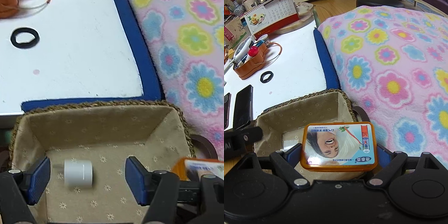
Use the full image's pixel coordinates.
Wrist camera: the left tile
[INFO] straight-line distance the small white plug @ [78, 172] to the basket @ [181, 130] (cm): 15.8
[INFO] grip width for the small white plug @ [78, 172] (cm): 4.3
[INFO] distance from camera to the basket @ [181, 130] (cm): 29.2
